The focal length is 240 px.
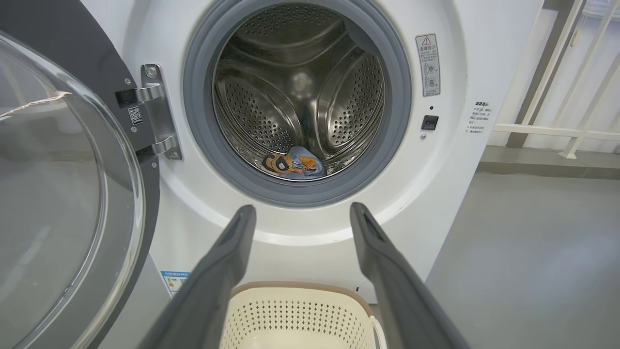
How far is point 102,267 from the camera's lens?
221mm

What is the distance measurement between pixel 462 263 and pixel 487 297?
0.346 ft

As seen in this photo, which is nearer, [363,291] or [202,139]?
[202,139]

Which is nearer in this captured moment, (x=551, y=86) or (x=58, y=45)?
(x=58, y=45)

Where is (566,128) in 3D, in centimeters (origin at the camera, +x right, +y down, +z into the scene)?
(131.5, -22.3, 115.0)

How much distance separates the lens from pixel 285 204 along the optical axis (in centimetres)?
40.9

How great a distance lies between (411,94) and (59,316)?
44.4cm

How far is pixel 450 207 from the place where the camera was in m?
0.39

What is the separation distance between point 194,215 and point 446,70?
1.395 ft

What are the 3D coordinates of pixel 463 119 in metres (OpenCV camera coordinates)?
(0.210, -0.071, 0.320)

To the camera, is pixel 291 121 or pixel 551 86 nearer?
pixel 291 121

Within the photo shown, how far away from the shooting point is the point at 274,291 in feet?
1.48

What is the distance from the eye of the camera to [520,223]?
0.82 metres

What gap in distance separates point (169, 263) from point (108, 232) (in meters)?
0.25

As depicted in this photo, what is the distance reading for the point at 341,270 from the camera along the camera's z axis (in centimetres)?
46.2

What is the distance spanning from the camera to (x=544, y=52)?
1.02m

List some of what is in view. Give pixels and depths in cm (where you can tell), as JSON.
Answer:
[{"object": "drum", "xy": [301, 82], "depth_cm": 58.5}, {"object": "door", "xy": [58, 194], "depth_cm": 19.0}, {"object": "grey rubber ring", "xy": [198, 121]}]

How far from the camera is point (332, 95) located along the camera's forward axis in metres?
0.56
